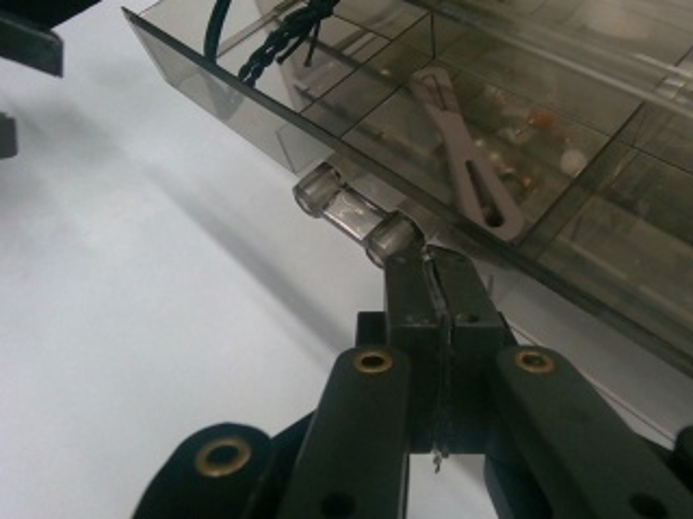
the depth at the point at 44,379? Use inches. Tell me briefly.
It's about 8.5 inches away.
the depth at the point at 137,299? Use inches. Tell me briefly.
It's about 9.0 inches away.
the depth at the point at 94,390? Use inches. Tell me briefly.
It's about 8.2 inches away.
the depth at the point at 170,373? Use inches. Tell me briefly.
It's about 8.1 inches away.
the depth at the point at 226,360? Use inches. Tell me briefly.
It's about 8.0 inches away.
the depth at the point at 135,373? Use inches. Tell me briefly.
It's about 8.2 inches away.
